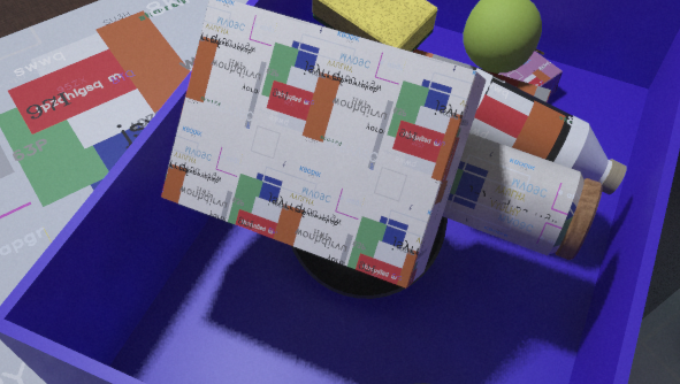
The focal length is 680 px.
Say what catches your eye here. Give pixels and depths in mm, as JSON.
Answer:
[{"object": "jar", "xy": [522, 198], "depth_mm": 528}]

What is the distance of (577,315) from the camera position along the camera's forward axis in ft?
2.078

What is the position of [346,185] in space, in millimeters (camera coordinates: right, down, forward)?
(5, -4, 500)

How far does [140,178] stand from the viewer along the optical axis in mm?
559

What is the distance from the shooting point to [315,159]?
50.6 centimetres

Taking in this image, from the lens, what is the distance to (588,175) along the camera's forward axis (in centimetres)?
59.4

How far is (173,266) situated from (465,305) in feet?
0.933

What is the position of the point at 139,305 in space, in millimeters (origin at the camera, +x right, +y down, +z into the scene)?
(-183, 104, 627)

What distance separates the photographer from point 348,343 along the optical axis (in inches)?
24.44

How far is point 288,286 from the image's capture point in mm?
656

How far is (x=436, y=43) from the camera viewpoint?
855mm

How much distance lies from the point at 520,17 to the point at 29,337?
48.0 cm

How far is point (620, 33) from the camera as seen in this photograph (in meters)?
0.767
